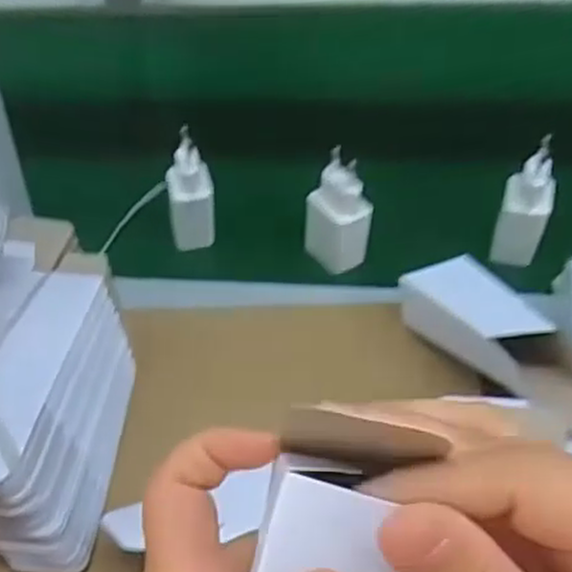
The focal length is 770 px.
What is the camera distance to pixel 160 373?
0.48m

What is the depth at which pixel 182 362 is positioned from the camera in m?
0.49

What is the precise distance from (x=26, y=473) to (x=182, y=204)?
0.26m

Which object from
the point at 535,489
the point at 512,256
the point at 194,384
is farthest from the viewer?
the point at 512,256

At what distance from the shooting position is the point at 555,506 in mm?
178

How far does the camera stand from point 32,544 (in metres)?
0.34

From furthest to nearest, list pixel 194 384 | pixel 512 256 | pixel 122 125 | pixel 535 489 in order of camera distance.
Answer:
pixel 122 125
pixel 512 256
pixel 194 384
pixel 535 489

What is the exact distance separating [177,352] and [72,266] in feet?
0.33

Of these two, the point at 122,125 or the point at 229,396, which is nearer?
the point at 229,396

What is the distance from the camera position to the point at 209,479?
21.3cm

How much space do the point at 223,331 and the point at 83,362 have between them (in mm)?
131

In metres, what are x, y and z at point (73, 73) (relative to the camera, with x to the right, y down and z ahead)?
(-0.231, -0.227, 0.842)

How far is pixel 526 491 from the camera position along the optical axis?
0.18 meters

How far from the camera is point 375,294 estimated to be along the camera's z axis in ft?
1.63

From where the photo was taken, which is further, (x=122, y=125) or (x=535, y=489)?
(x=122, y=125)

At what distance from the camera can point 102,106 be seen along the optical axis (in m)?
0.83

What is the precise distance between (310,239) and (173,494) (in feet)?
1.17

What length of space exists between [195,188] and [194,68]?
14.97 inches

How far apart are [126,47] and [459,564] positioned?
78.0 cm

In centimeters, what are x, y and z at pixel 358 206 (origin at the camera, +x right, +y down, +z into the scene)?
(4.5, -4.9, 52.2)

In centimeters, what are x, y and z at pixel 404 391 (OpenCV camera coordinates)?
(7.3, 6.7, 49.3)

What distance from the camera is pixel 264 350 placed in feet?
1.64

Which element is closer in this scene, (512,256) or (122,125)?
(512,256)
